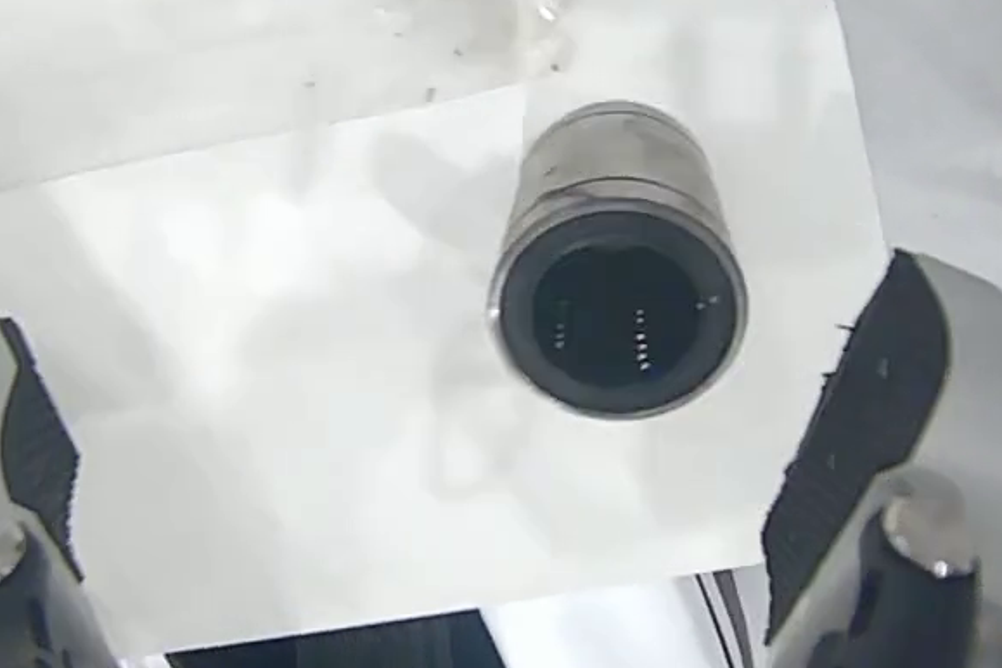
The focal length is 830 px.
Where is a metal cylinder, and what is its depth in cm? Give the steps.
Location: (613, 300)
Edge pixels: (488, 300), (725, 227)
Size in the image = sqrt((725 - 488)^2 + (300 - 227)^2) = 248 px
Real size: about 4.8 cm
Depth = focal length * real size / size in the image = 830 * 4.8 / 248 = 16.1 cm
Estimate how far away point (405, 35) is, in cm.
21.0
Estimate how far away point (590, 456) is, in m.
0.27
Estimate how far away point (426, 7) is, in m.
0.20
